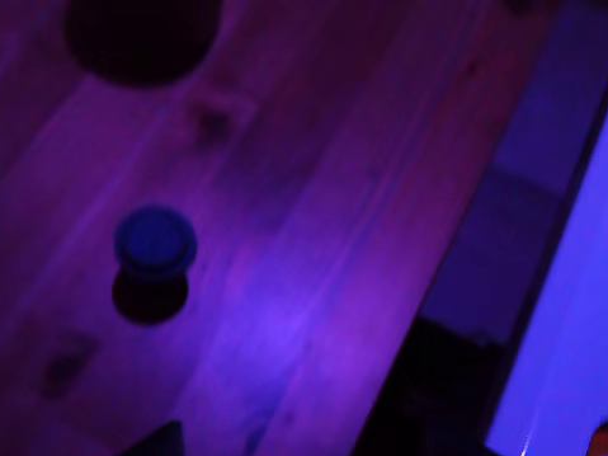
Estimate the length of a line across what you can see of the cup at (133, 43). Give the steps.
Real size ≈ 8.2 cm
Opposite edges: (67, 43), (211, 43)
Size in pixels = 211 - 67 = 144 px
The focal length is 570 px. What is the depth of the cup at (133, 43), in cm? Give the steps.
Depth = focal length * real size / size in pixels = 570 * 8.2 / 144 = 32.5 cm
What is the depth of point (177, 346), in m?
0.285
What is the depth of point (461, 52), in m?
0.363
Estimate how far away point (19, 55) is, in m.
0.326
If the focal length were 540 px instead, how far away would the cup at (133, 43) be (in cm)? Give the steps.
Depth = focal length * real size / size in pixels = 540 * 8.2 / 144 = 30.8 cm
